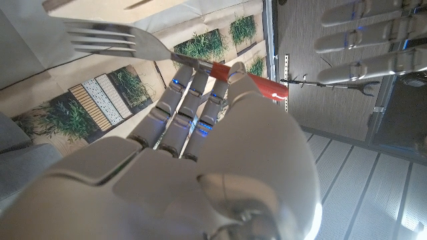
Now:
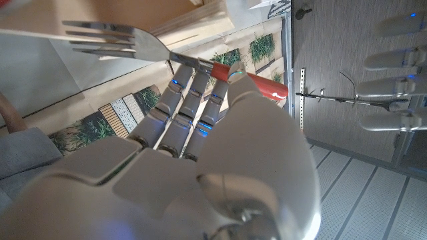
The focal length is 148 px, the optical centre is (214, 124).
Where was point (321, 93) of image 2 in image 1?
[304, 78]
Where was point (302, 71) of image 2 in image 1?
[286, 57]
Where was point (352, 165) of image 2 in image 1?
[331, 145]
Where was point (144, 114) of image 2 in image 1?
[121, 96]
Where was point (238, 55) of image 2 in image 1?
[218, 35]
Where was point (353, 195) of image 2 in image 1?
[332, 173]
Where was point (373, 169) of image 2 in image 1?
[350, 148]
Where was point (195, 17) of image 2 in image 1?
out of view
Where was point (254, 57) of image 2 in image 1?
[235, 39]
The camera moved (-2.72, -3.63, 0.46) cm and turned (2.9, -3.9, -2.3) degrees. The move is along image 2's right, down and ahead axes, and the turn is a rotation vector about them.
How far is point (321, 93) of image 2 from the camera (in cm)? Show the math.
Match in image 1: (304, 78)
Lens distortion: small
Corrected for the turn = (304, 78) rotated by (-2.9, 3.9, 2.3) degrees = (319, 88)
Disparity in y = 88 - 93 = -5 px, too small to triangulate
Depth ≈ 173.4 cm
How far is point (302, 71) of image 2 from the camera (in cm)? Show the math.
Match in image 1: (286, 57)
Lens distortion: small, but non-square pixels can throw off triangulation
Depth ≈ 180.0 cm
